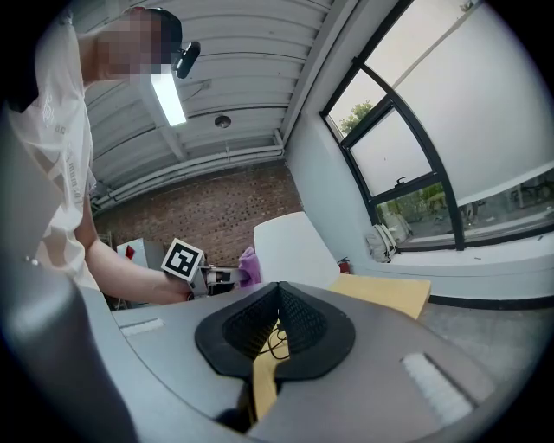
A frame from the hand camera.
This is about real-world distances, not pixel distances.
The estimated distance from point x=208, y=106 to point x=259, y=182 is 1.50 metres.
The depth of point x=195, y=147 is 1.90 metres.
Of point x=393, y=151 and point x=208, y=106, the more remote from the camera is point x=208, y=106.
Point x=258, y=202 and point x=393, y=151 are 2.08 metres apart.
Seen from the camera, point x=176, y=163 lies at a depth of 2.02 metres.
The depth of point x=258, y=202 is 2.33 metres.
